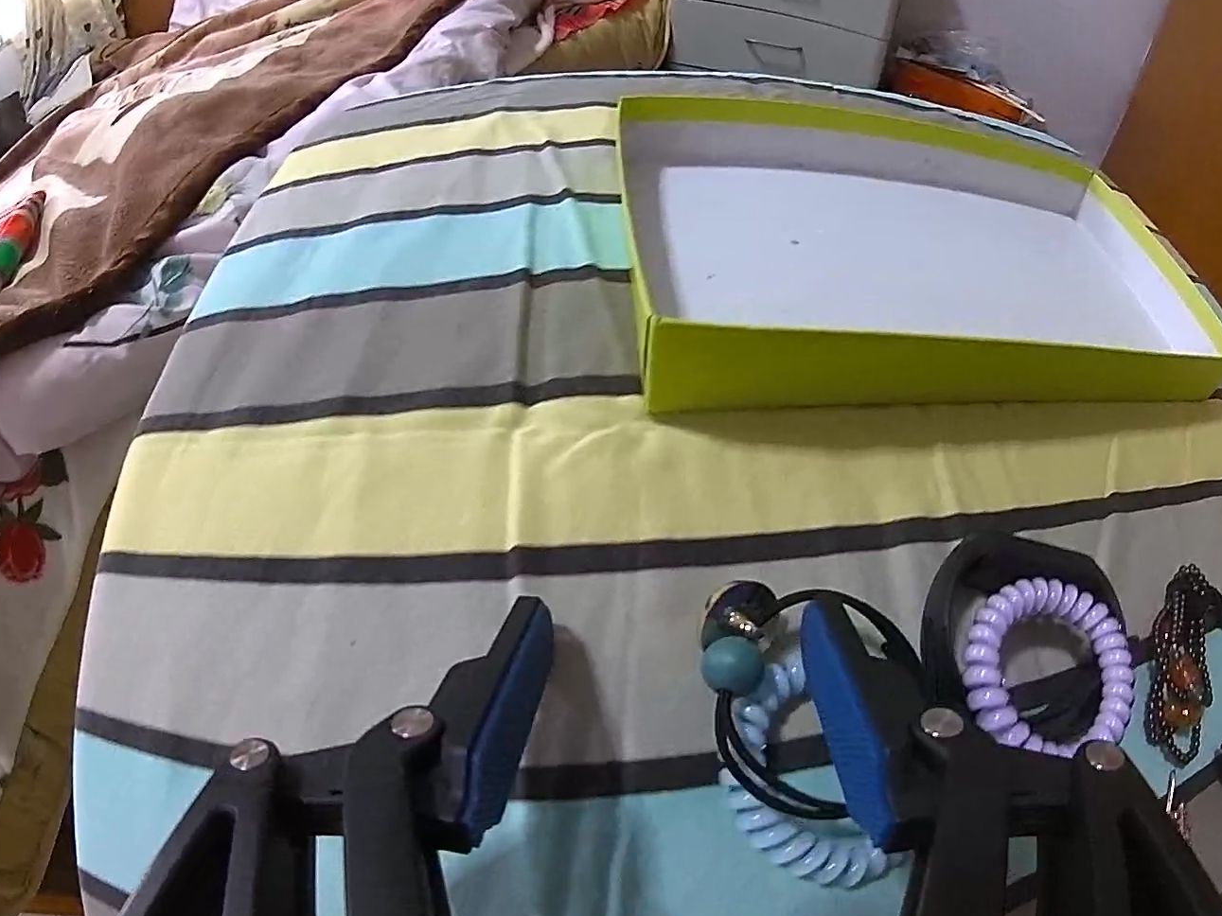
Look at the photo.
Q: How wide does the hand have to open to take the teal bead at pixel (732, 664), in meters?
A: Probably around 0.013 meters.
